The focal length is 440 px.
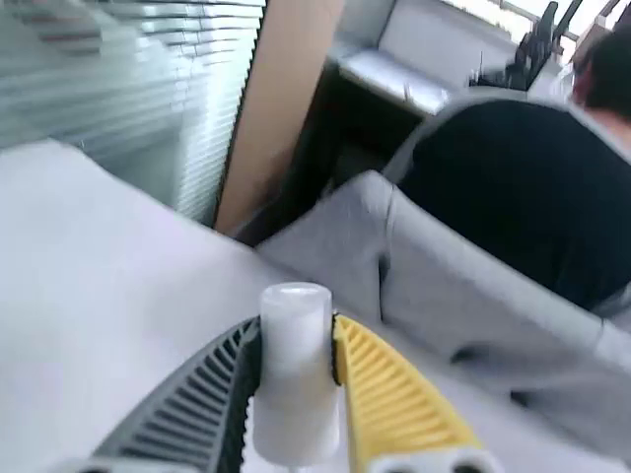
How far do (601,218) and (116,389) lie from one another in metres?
0.567

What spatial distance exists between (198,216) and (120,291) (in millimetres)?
667

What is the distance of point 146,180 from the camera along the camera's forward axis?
85.6cm

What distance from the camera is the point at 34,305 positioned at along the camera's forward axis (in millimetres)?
407

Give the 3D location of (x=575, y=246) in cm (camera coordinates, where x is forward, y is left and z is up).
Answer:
(56.0, -32.4, -1.1)

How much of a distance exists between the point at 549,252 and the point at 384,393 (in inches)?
21.84

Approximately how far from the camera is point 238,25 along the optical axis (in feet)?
2.815

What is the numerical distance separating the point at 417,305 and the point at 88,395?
0.308 metres

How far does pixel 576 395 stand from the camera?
0.447 metres

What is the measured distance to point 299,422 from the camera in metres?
0.127

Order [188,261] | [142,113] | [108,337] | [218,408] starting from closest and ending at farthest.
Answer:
1. [218,408]
2. [108,337]
3. [188,261]
4. [142,113]

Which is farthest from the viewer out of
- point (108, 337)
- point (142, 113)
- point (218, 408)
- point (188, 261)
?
point (142, 113)

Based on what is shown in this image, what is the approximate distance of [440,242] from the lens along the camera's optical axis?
1.306ft

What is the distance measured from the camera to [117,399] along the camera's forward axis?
36.4 centimetres

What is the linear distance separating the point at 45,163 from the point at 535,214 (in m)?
0.634

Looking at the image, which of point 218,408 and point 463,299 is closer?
point 218,408

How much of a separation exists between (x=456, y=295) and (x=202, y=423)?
36.9 cm

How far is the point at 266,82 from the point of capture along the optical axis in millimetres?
1064

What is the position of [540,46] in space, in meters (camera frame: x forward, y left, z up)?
(0.869, -0.436, 0.373)

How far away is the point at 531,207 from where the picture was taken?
0.577 m

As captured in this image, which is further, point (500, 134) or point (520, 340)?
point (500, 134)

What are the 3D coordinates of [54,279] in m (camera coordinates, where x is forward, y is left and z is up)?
(0.437, 0.257, -0.040)

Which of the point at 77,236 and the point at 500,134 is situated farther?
the point at 500,134
